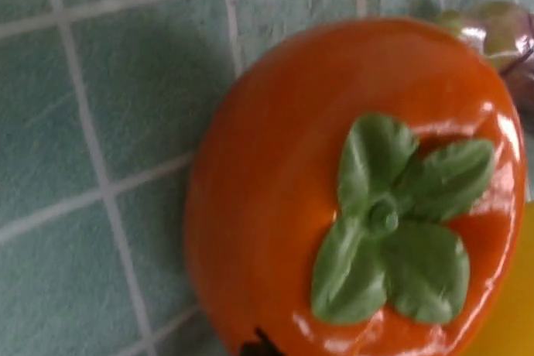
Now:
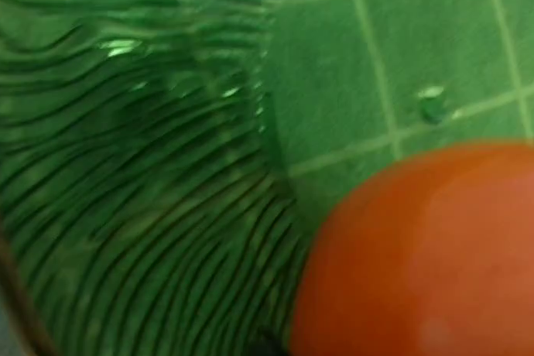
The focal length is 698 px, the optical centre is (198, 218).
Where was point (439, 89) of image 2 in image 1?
out of view
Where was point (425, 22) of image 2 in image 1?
out of view
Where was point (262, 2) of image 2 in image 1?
out of view
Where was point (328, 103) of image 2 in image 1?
out of view
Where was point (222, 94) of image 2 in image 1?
out of view
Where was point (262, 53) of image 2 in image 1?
out of view
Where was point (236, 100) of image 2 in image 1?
out of view
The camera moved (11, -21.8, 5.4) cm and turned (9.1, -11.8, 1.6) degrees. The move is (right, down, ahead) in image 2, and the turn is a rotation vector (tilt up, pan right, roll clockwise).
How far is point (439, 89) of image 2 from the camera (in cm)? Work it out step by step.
Match in image 1: out of view, so can't triangulate
Estimated depth ≈ 19.8 cm
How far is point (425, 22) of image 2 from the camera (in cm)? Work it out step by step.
Match in image 1: out of view, so can't triangulate
Estimated depth ≈ 19.6 cm
